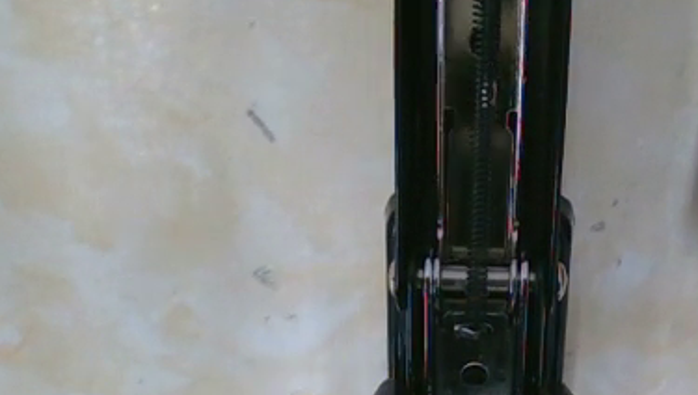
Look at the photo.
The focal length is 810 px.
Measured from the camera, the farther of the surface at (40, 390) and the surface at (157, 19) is the surface at (40, 390).
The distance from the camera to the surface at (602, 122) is 14 centimeters.
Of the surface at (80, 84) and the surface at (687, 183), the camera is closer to the surface at (687, 183).
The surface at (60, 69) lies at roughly 17 centimeters from the camera.
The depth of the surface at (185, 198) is 17 centimeters.
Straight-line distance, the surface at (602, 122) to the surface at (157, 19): 8 centimeters.
